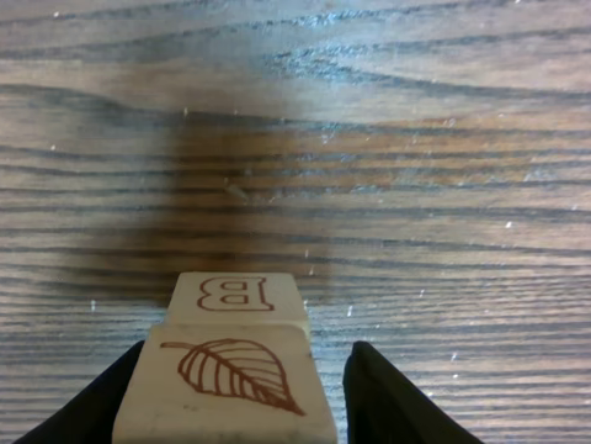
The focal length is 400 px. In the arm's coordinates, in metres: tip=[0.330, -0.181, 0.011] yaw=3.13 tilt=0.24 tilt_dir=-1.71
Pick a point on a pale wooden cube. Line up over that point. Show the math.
Pale wooden cube: at (224, 387)
Where the gripper would land: (238, 328)
Gap right in the image ≈ -0.003 m
Gap up in the image ≈ 0.014 m (measured parallel to the ground, though from here the point appears below the landing spot)
Image right, in the arm's axes = (cos(yaw), sin(yaw)) = (cos(3.13), sin(3.13)) = (-1.000, 0.012)
Image up, in the arm's axes = (-sin(yaw), cos(yaw)) = (-0.012, -1.000)
Move = gap right × image right + gap up × image up = -0.003 × (-1.000, 0.012) + 0.014 × (-0.012, -1.000) = (0.003, -0.014) m
Goal = tip + move = (0.330, -0.181) + (0.003, -0.014) = (0.333, -0.195) m
Distance to move = √(0.003² + (-0.014)²) = 0.014 m
Already lined up (within 0.02 m)? 0.014 < 0.02, so yes
